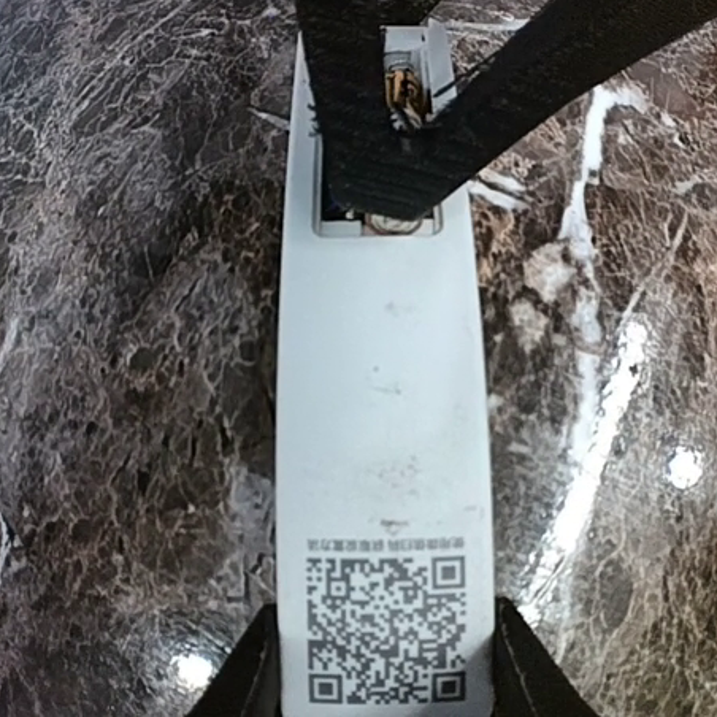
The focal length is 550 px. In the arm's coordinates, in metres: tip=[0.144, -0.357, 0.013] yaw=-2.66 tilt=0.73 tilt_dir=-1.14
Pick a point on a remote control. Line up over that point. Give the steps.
Remote control: pixel (383, 432)
Where the gripper would land: (388, 626)
Offset right in the image: about -0.001 m
Offset up in the image: about 0.035 m
Image right, in the arm's axes = (cos(yaw), sin(yaw)) = (cos(-2.66), sin(-2.66)) = (-0.886, -0.463)
Image up, in the arm's axes = (-sin(yaw), cos(yaw)) = (0.463, -0.886)
Move = offset right * image right + offset up * image up = -0.001 * (-0.886, -0.463) + 0.035 * (0.463, -0.886) = (0.017, -0.031) m
Target = tip + move = (0.144, -0.357) + (0.017, -0.031) = (0.161, -0.388) m
Distance to move = sqrt(0.017^2 + (-0.031)^2) = 0.035 m
Lined up to begin with (within 0.02 m)? 0.035 >= 0.02, so no
